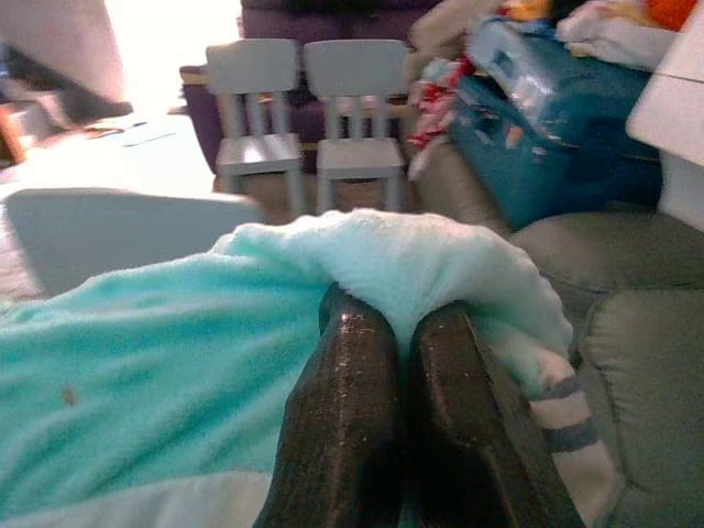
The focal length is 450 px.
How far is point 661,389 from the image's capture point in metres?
0.444

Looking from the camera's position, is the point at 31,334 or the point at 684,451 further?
the point at 684,451

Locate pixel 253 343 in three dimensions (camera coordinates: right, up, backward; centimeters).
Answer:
(-2.3, -1.9, -10.7)

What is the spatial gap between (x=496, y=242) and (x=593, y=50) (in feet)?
2.968

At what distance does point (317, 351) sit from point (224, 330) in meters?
0.046

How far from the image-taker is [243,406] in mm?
100

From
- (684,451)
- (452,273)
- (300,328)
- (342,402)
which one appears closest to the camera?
(342,402)

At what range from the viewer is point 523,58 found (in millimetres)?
873

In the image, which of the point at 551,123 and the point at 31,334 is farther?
the point at 551,123

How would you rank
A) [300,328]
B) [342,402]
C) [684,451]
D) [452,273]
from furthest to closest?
[684,451] → [300,328] → [452,273] → [342,402]

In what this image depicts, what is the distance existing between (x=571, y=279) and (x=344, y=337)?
62.2cm

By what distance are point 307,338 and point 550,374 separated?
0.176 feet

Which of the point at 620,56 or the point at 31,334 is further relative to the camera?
the point at 620,56

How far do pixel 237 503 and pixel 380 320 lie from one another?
47 millimetres

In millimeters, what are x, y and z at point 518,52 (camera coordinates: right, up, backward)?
(343, 430, -901)

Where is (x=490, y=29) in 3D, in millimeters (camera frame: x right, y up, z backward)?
(340, 568, -1073)

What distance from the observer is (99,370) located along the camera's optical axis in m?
0.107

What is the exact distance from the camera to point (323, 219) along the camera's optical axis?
10.1 centimetres

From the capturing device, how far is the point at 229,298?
112 mm

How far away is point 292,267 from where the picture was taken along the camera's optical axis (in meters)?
0.104

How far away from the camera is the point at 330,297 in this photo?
0.088 m

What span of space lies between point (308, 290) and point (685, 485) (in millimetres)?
471

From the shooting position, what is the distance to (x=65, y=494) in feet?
0.302
